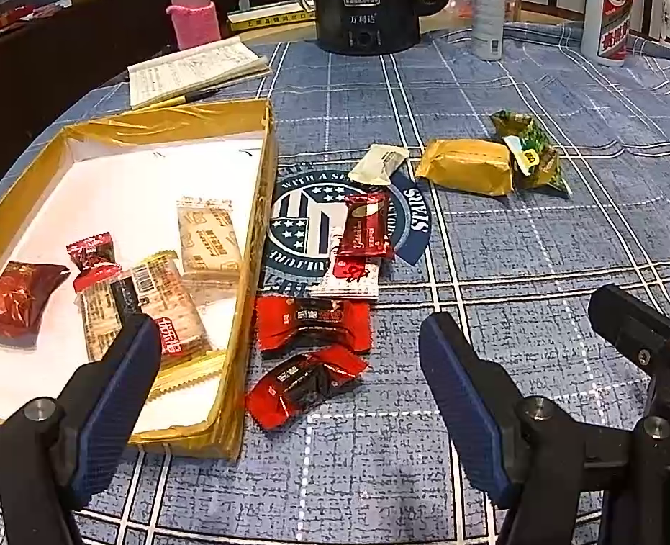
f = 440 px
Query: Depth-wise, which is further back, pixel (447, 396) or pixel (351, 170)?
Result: pixel (351, 170)
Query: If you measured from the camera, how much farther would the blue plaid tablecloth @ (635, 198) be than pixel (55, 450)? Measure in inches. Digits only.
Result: 9.9
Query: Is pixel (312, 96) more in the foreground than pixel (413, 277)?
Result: no
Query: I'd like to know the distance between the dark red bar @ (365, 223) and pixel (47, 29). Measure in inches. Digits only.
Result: 53.0
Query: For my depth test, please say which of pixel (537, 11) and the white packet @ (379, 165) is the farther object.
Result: pixel (537, 11)
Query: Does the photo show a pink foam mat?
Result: no
